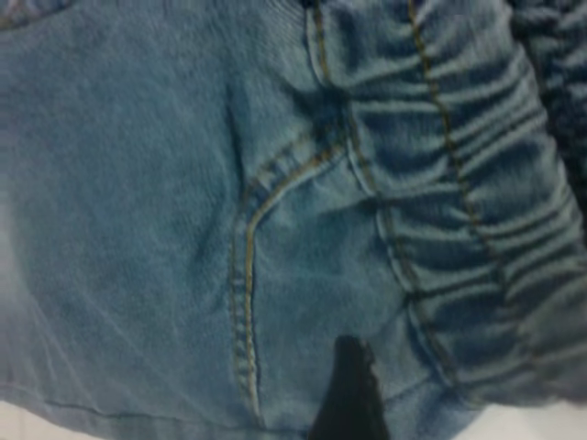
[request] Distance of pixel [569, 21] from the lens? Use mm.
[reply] The distance from the camera to pixel [569, 21] is 105 millimeters.
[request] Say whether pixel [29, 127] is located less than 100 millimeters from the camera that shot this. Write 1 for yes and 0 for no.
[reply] 0
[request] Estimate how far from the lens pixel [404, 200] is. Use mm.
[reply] Looking through the camera, pixel [404, 200] is about 127 millimeters away.
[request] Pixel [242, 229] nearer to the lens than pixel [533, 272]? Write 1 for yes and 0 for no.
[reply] 0
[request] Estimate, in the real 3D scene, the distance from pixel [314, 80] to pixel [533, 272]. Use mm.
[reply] The distance separating pixel [314, 80] and pixel [533, 272] is roughly 65 millimeters.
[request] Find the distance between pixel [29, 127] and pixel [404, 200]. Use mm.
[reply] Between pixel [29, 127] and pixel [404, 200], the distance is 171 millimeters.
